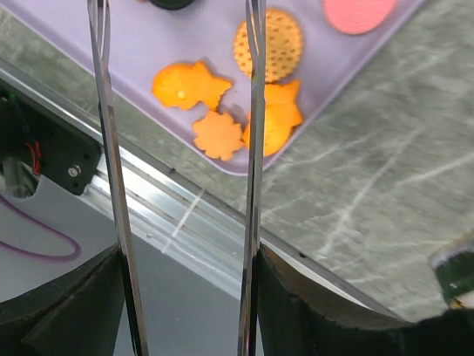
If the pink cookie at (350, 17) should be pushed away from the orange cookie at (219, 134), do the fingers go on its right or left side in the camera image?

Left.

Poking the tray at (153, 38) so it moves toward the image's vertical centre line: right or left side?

Left.

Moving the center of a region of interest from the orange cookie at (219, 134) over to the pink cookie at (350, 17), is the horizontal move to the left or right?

Right.

